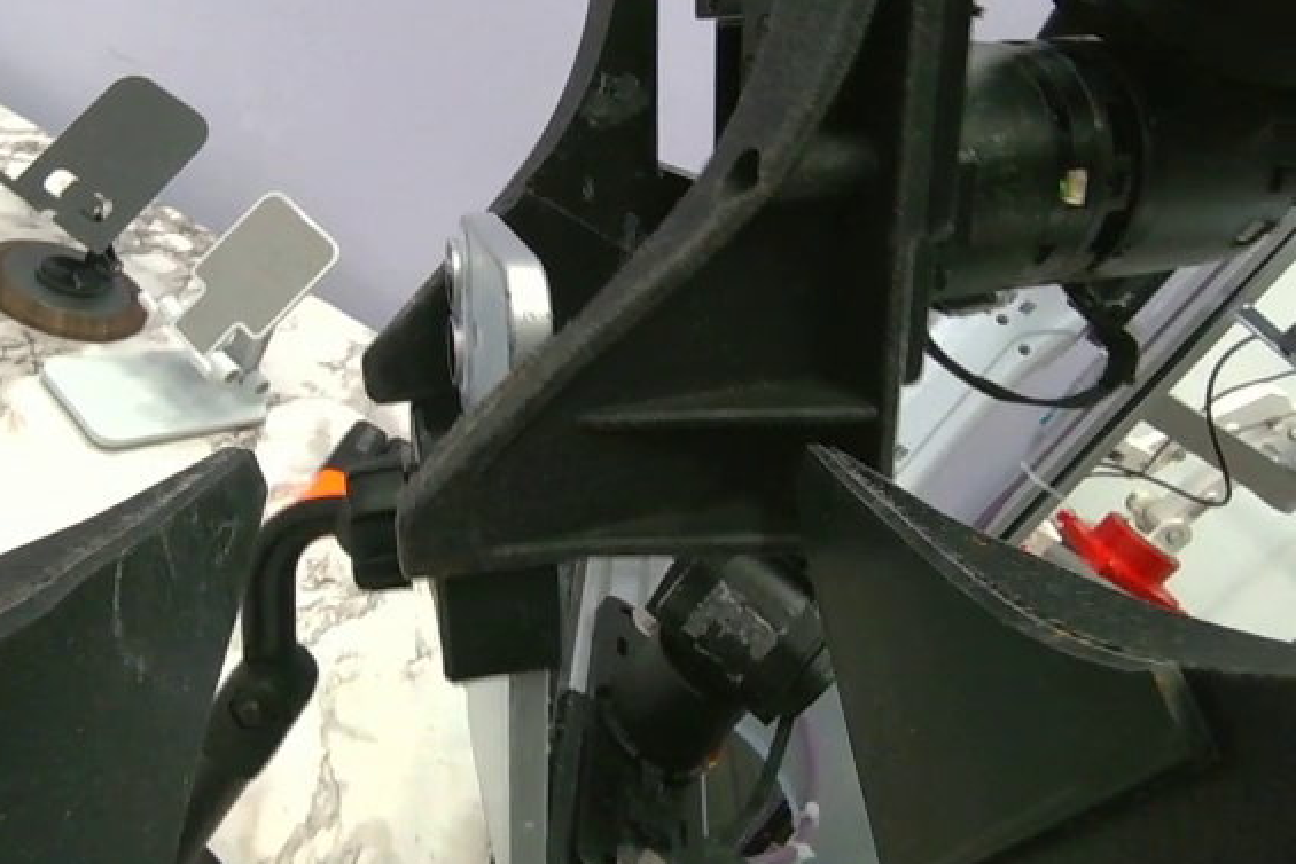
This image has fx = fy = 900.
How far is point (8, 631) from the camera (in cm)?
8.1
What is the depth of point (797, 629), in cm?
40.2
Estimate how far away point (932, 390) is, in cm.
42.6
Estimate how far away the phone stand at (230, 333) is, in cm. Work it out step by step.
True size ≈ 15.2 cm
Opposite edges: (92, 439), (335, 254)
Size in pixels = sqrt((335 - 92)^2 + (439 - 254)^2) = 305 px
Distance from the camera = focal length * true size / size in pixels = 900 * 15.2 / 305 = 44.9 cm
